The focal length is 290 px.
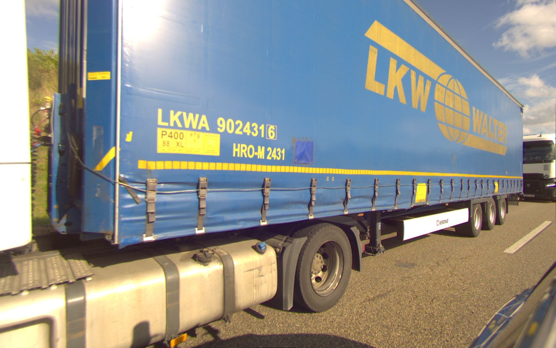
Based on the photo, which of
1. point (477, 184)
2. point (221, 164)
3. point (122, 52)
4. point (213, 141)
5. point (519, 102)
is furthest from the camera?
point (519, 102)

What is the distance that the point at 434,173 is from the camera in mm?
5001

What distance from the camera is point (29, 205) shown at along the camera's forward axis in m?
1.82

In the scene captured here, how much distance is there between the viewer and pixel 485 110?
7.16m

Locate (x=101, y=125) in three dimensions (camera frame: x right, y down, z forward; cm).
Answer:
(-107, -27, 179)

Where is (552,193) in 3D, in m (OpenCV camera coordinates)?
(15.20, 1.20, 15.71)

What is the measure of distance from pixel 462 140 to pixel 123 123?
644cm

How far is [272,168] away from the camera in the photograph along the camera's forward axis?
249 cm

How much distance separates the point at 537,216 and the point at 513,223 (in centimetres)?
257

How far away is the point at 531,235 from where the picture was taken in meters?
7.11

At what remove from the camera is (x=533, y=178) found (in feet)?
53.6

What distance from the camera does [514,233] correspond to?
7.32 m

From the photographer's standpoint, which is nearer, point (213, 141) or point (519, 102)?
point (213, 141)

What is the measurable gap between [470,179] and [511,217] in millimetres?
5603

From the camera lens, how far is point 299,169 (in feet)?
10.3

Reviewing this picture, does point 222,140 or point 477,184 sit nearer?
point 222,140

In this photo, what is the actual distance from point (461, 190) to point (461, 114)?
150 centimetres

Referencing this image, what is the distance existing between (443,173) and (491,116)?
3662 mm

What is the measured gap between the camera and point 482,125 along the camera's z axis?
6897 mm

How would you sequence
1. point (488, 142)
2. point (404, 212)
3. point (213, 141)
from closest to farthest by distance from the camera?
point (213, 141)
point (404, 212)
point (488, 142)

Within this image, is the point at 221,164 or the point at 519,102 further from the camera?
the point at 519,102

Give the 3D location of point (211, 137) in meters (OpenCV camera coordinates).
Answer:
(-0.52, -0.27, 2.39)

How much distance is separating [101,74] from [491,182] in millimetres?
8601
